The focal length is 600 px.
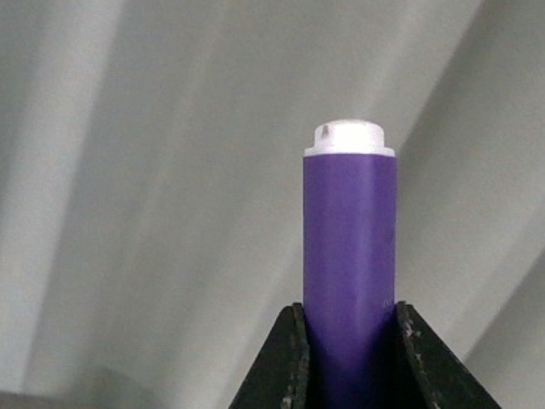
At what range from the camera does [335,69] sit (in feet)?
1.190

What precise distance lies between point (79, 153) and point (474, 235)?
0.280 meters

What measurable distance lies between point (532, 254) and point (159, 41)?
0.316 m

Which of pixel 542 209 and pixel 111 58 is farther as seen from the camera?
pixel 542 209

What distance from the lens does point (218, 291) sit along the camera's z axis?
1.494ft

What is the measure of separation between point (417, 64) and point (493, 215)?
0.134m

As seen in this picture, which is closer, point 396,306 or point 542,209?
point 396,306

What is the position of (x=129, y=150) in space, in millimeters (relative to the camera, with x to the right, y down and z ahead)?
(-91, -35, 382)

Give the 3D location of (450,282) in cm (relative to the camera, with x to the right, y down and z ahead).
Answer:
(13.6, 6.0, 45.3)

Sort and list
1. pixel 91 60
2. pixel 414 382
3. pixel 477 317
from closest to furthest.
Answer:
1. pixel 414 382
2. pixel 91 60
3. pixel 477 317

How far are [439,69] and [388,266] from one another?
0.315m

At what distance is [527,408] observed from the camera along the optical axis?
56.9 centimetres

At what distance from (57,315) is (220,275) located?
0.120 meters

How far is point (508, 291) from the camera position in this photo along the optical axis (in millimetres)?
468

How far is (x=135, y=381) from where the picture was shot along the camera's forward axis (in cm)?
52.0

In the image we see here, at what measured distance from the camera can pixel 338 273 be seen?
90 millimetres

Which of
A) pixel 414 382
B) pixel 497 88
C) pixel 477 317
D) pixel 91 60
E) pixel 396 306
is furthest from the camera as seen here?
pixel 477 317

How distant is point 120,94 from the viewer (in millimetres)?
351

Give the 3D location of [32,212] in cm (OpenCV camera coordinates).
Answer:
(-15.0, 0.5, 37.6)

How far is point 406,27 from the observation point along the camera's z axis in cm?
34.7

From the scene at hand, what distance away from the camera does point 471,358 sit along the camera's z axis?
0.550 meters

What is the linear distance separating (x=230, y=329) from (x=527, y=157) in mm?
250
